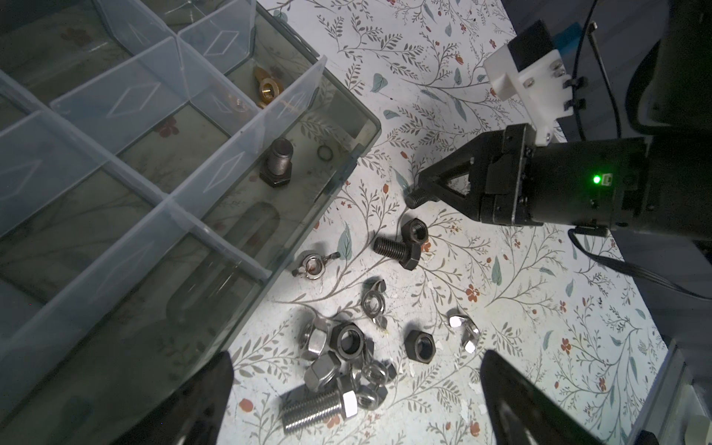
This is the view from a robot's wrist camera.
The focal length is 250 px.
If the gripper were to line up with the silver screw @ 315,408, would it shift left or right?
Pretty sure it's left.
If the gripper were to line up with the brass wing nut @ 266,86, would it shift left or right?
Pretty sure it's left.
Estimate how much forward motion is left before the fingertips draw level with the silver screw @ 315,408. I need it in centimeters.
Estimated 3.4 centimeters.
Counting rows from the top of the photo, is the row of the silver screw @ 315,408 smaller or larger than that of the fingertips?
The row number is larger for the silver screw @ 315,408.
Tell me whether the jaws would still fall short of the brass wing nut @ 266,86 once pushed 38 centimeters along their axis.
Nope.
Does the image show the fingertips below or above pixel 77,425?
In the image, the fingertips are above pixel 77,425.
